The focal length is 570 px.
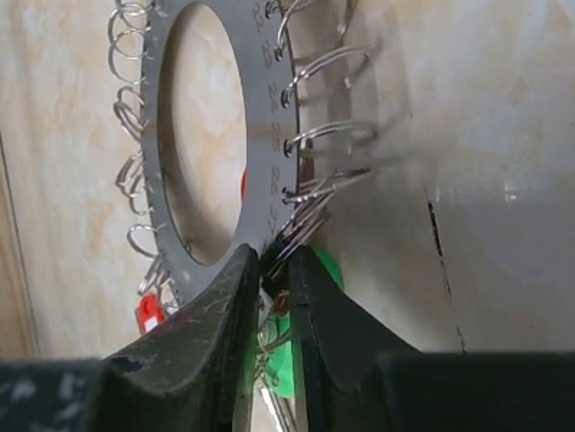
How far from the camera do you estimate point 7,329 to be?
1.869 ft

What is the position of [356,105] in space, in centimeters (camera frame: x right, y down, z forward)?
(1.7, -2.8, 14.1)

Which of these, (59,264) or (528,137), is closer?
(528,137)

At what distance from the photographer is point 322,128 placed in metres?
0.143

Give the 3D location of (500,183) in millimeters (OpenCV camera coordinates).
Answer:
(43, -7, 112)

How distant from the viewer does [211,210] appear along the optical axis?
0.216 metres

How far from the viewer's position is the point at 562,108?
0.099 m

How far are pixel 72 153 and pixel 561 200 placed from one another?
0.324 m

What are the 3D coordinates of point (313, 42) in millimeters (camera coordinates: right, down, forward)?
(7, -47, 150)

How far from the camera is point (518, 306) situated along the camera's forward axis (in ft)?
0.375

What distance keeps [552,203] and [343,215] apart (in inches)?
2.36

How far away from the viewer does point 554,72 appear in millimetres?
99

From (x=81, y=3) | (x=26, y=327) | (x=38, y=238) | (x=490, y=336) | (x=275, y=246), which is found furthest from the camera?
(x=26, y=327)

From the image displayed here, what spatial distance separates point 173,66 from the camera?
0.722ft

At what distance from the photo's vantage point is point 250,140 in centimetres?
15.6

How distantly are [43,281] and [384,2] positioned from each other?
0.457m

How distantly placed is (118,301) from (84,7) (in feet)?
0.546

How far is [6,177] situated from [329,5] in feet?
1.728

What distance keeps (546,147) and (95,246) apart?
11.95 inches

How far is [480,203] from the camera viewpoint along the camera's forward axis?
0.117 meters

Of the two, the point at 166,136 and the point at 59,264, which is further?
the point at 59,264

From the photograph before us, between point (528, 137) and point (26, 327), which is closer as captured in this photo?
point (528, 137)

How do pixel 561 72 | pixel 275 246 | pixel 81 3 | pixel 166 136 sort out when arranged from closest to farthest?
pixel 561 72 < pixel 275 246 < pixel 166 136 < pixel 81 3
